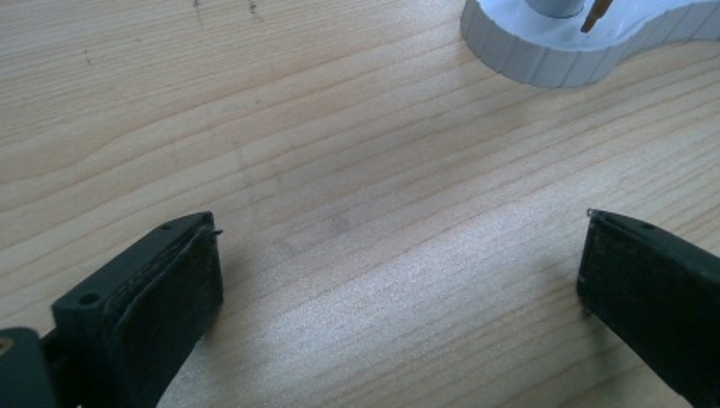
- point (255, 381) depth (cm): 9
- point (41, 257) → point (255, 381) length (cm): 7
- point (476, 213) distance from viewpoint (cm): 11
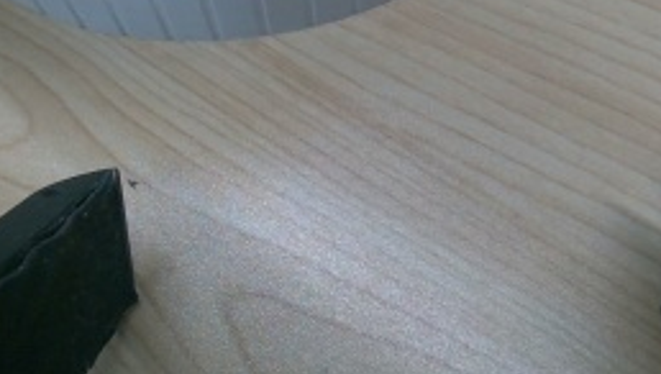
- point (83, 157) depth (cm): 11
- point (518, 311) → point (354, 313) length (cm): 3
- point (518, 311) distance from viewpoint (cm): 9
